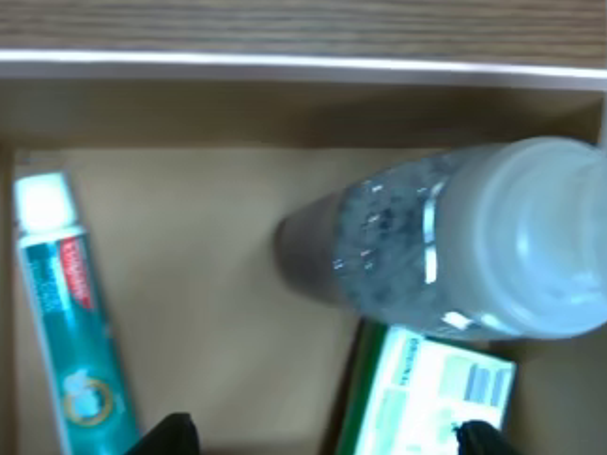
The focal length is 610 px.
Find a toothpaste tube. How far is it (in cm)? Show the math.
Position in the image: (94, 416)
Endpoints: (40, 338), (106, 324)
Span in pixels = sqrt((106 - 40)^2 + (338 - 324)^2) = 67 px
Physical span: about 2.1 cm
Depth = focal length * physical span / span in pixels = 610 * 2.1 / 67 = 19.1 cm
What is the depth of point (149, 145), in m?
0.224
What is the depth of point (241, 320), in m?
0.230
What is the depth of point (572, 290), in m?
0.111
